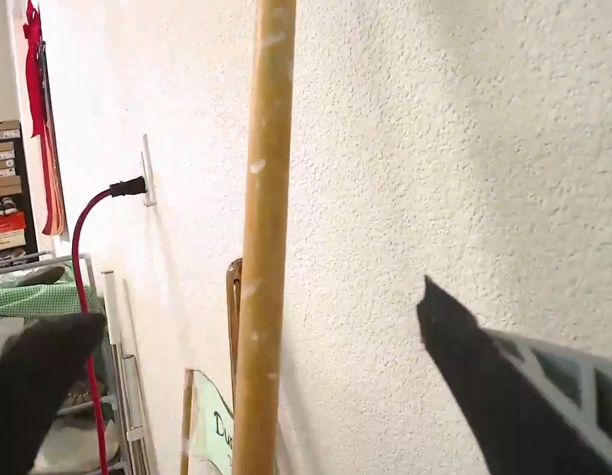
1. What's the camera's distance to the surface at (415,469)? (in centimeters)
38.4
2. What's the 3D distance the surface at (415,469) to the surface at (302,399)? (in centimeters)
15.2
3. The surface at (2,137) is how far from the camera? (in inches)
126.6
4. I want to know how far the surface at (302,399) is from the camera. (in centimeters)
51.0
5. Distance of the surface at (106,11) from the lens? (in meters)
0.901
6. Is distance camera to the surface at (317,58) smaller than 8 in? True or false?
False
